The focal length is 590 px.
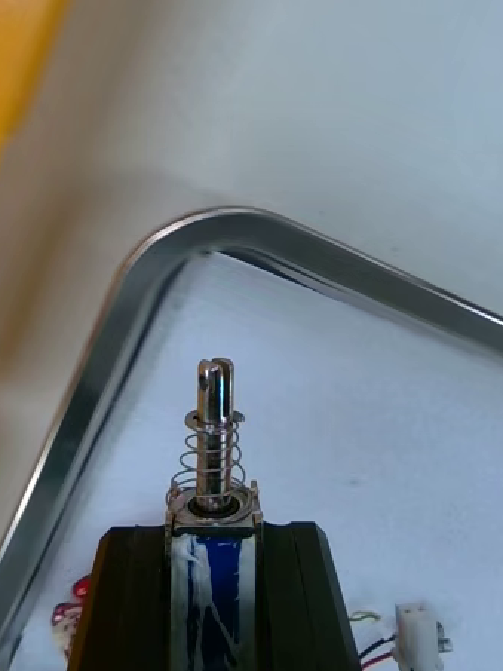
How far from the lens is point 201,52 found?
0.587 ft

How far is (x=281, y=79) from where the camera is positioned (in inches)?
7.31

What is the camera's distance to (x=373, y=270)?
0.19m

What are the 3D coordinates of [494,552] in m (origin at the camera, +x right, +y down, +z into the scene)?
(0.108, 0.096, 0.277)

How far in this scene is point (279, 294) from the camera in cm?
21.2

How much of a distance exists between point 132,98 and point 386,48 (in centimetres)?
8.6

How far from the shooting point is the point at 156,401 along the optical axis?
222 mm

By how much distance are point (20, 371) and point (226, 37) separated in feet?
0.46

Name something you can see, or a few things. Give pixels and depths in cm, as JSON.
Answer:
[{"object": "shiny rectangular metal tray", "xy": [97, 359], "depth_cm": 18.4}]

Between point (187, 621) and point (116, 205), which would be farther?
point (116, 205)

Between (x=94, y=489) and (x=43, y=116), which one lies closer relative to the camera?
(x=43, y=116)

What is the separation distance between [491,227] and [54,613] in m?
0.23

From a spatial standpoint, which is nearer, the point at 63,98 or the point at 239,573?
the point at 239,573

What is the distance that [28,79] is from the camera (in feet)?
0.38

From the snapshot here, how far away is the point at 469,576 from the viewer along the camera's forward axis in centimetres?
28.0

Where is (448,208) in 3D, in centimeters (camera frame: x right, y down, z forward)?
(7.1, -4.6, 21.2)

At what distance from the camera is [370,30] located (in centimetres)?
18.3
